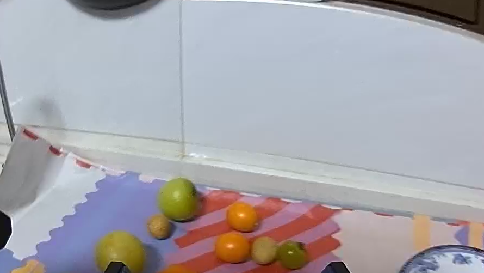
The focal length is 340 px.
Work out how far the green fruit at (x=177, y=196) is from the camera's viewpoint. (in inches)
Approximately 14.4 inches
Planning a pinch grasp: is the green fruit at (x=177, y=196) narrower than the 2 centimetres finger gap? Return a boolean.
False
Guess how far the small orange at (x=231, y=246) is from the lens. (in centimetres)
Approximately 32.0 centimetres
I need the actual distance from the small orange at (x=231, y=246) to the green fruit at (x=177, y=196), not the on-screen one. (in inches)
Approximately 3.4 inches
